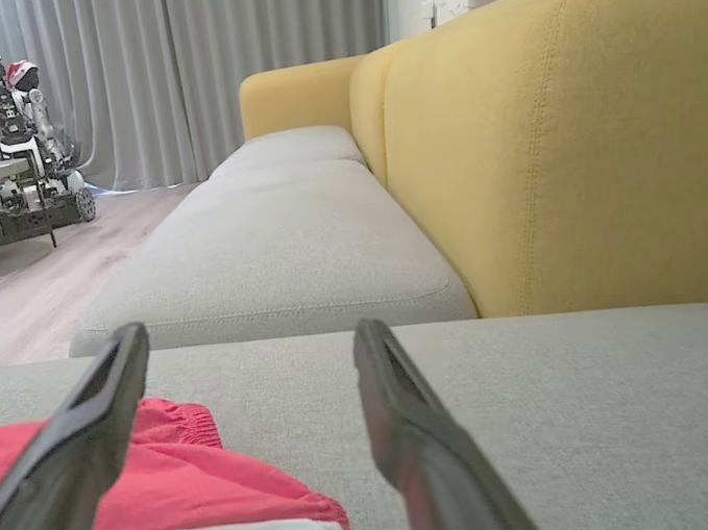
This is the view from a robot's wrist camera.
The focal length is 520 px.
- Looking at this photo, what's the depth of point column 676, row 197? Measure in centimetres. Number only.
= 55.3
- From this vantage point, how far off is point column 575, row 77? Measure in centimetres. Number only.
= 52.5
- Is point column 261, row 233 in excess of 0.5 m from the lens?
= Yes.
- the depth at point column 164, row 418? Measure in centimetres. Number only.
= 28.5
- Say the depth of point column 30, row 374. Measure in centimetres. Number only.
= 44.7
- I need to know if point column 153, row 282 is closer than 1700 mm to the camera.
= Yes.
